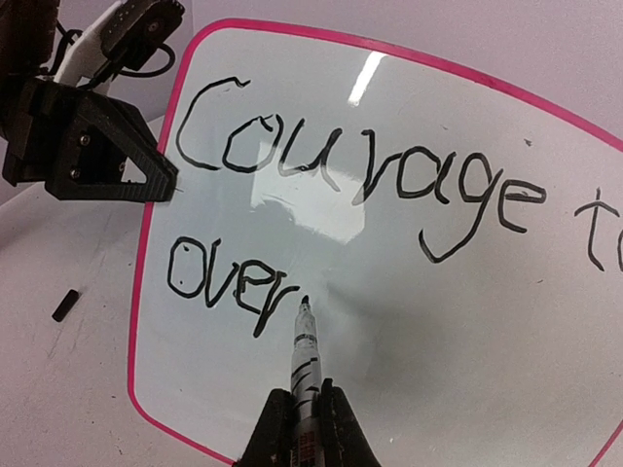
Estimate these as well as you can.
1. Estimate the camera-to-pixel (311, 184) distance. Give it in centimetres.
~16.0 centimetres
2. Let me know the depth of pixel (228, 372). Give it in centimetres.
~18.7 centimetres
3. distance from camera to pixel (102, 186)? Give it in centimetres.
~16.9 centimetres
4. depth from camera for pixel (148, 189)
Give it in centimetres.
~17.2 centimetres
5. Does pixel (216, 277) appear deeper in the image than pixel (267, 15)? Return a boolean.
False
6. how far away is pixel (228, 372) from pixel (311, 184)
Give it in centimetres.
~12.1 centimetres
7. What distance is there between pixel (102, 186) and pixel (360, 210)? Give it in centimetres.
~14.5 centimetres
